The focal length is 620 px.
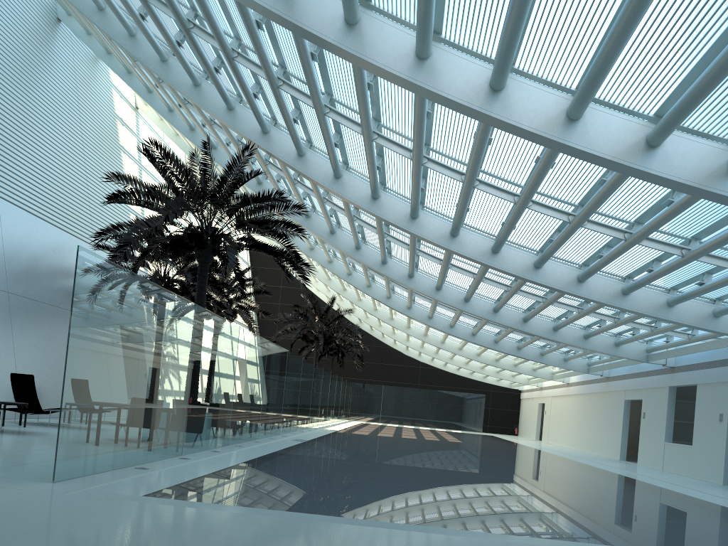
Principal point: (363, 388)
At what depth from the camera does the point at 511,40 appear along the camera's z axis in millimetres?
6256

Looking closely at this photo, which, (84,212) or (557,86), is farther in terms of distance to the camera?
(84,212)

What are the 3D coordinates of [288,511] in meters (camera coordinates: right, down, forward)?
(-0.81, 1.33, 6.68)

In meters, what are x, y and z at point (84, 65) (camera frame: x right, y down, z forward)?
(-9.98, -11.54, 22.17)

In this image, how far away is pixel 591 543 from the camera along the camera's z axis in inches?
255

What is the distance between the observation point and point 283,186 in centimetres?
1995

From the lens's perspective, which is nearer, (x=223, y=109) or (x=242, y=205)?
(x=242, y=205)

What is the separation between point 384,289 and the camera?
25679mm

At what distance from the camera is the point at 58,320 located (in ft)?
59.8

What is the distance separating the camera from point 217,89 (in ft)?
42.6

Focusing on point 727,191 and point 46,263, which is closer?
point 727,191

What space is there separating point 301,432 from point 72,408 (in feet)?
48.5

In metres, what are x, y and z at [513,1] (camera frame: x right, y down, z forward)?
(1.38, -3.58, 5.73)

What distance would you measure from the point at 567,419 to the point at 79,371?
27.3 m

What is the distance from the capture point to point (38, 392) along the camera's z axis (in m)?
16.8

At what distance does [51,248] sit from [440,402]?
94.6 ft

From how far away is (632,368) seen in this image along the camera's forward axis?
22416 mm

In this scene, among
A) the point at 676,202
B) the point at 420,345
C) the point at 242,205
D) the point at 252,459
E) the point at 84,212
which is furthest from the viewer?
the point at 420,345

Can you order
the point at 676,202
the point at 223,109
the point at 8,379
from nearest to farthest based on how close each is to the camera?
the point at 676,202 < the point at 223,109 < the point at 8,379

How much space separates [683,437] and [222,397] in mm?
15737

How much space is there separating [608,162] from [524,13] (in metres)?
2.12

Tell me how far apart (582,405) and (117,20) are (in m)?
23.2

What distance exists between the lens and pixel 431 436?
30385mm
